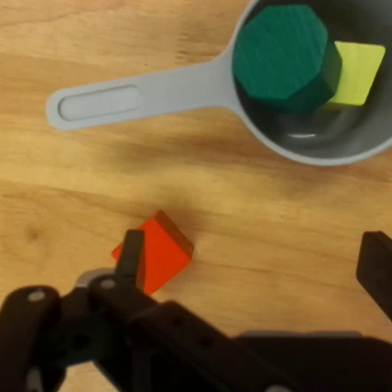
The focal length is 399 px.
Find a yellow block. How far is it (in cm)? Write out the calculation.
Pixel: (359, 70)
Opposite edges: (352, 106), (361, 43)
Size in the image = √((361 - 352)² + (106 - 43)²) = 64 px
Real size ≈ 2.8 cm
Distance from the camera = focal length · real size / size in the image = 399 · 2.8 / 64 = 17.5 cm
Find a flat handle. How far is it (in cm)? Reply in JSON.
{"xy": [153, 95], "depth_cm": 17.6}
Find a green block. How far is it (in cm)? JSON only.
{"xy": [280, 51], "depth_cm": 15.8}
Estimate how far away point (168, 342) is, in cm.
8.5
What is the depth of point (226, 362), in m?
0.077
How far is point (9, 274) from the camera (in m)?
0.258
